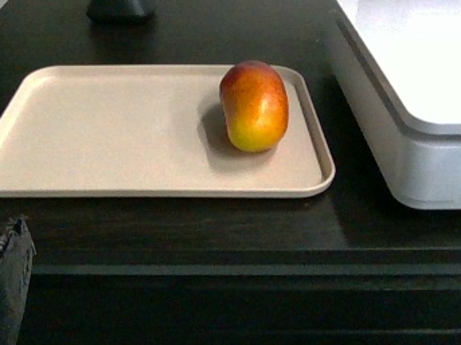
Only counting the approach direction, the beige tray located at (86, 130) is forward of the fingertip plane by 36.9 cm.
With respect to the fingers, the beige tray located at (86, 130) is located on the left.
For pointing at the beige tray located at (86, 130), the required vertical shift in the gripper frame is down.
